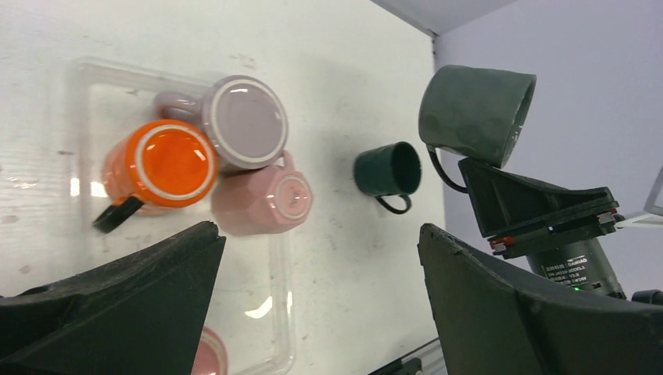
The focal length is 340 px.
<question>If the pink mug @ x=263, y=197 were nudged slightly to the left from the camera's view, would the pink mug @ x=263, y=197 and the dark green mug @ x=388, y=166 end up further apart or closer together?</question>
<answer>further apart</answer>
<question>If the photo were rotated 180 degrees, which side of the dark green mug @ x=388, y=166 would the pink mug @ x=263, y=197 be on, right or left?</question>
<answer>right</answer>
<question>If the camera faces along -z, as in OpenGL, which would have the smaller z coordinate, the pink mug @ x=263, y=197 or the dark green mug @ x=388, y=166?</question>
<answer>the dark green mug</answer>
